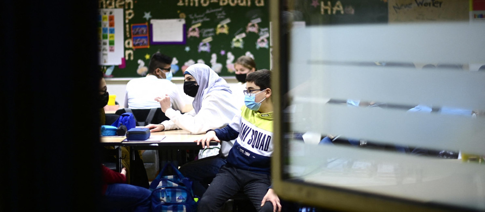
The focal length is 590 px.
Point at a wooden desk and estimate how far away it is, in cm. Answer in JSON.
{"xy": [161, 146], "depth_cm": 343.9}
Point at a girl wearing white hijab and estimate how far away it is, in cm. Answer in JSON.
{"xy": [201, 119], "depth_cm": 367.4}
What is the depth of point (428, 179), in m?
2.008
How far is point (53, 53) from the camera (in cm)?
214.9
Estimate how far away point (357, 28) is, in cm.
205.2
